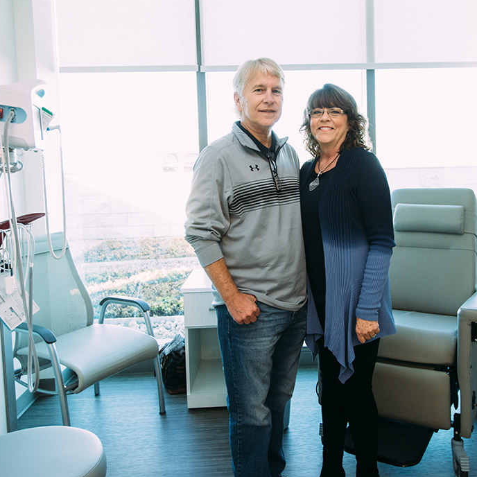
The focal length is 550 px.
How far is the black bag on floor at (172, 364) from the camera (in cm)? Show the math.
Endpoints: (177, 334), (179, 394)
Physical size ≈ 34.5 cm
Apparent size = √((179 − 177)² + (394 − 334)²) = 60 px
Depth = focal length × physical size / apparent size = 550 × 34.5 / 60 = 316.2 cm
